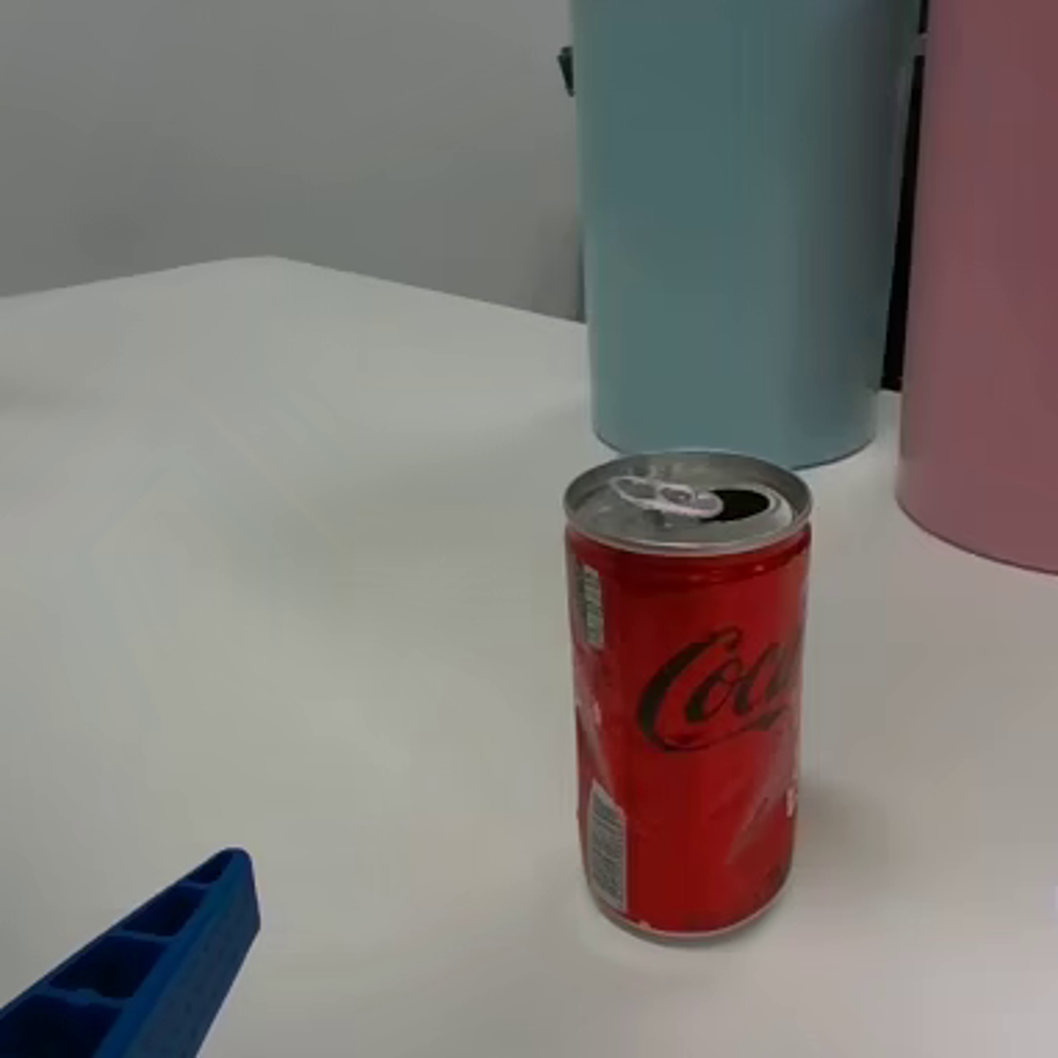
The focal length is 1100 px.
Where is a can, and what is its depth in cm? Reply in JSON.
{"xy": [685, 613], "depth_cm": 21.3}
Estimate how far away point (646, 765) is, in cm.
23.0
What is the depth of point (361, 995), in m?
0.24
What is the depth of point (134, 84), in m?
1.34
